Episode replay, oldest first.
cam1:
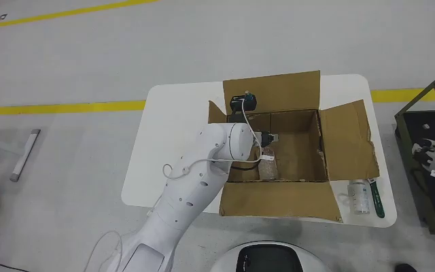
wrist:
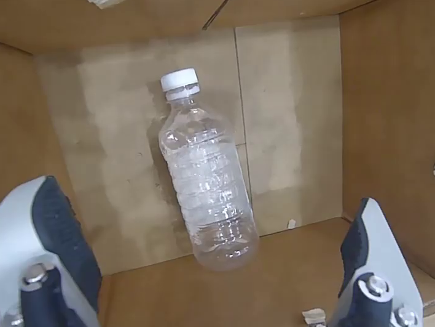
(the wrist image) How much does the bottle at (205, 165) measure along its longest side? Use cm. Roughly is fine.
18 cm.
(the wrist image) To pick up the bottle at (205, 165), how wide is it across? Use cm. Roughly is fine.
6 cm.
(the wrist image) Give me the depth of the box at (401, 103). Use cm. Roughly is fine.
24 cm.
